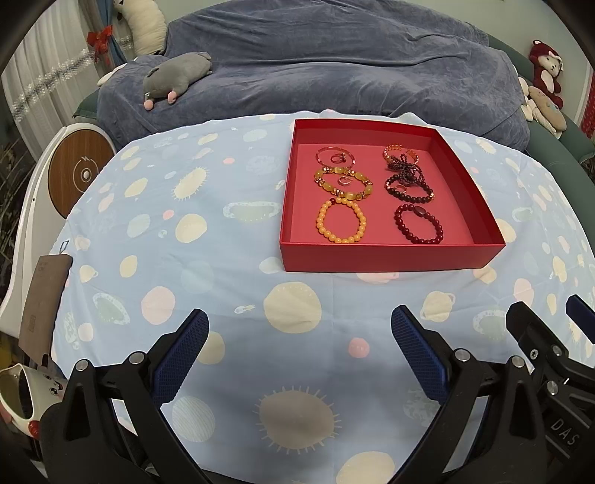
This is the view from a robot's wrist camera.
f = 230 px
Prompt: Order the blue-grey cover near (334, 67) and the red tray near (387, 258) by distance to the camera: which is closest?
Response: red tray

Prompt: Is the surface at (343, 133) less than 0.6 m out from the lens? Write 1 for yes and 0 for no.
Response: 1

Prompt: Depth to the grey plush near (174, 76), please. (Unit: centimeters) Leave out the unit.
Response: 71.7

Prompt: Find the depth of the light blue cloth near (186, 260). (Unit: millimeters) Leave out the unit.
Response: 243

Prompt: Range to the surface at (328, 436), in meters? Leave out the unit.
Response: 0.137

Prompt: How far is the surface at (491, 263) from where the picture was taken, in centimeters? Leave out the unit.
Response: 21.1

